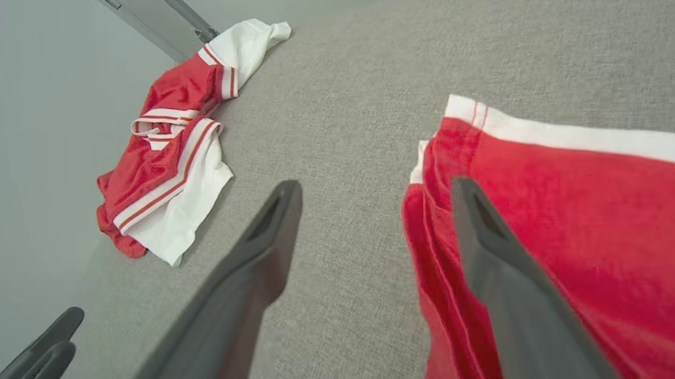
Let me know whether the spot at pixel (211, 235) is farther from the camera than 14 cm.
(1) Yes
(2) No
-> (1)
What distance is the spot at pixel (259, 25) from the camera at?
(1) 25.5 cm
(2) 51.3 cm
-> (2)
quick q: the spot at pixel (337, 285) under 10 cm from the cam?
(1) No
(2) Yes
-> (1)
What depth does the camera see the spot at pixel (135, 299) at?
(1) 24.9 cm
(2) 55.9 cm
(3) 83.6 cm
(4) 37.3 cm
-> (4)
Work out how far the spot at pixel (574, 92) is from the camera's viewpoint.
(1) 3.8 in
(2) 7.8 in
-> (2)
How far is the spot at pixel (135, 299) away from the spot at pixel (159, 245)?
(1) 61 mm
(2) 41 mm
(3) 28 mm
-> (1)
